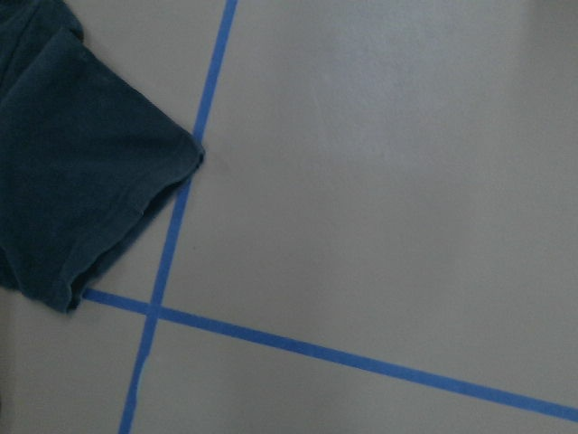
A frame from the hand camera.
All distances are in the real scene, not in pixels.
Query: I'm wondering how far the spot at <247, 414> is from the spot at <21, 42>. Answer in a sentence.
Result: The distance of the spot at <21, 42> from the spot at <247, 414> is about 378 mm.
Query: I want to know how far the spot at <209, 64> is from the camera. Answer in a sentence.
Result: The spot at <209, 64> has a depth from the camera of 364 mm.
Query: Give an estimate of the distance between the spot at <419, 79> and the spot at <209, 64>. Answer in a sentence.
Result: The spot at <419, 79> and the spot at <209, 64> sit about 181 mm from each other.
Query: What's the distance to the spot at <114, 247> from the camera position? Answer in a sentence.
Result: The distance between the lens and the spot at <114, 247> is 353 mm.
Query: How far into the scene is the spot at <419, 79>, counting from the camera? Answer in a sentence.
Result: The spot at <419, 79> has a depth from the camera of 350 mm.
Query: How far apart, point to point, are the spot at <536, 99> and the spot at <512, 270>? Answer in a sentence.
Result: The direct distance between the spot at <536, 99> and the spot at <512, 270> works out to 142 mm.
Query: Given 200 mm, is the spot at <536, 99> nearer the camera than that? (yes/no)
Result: No.
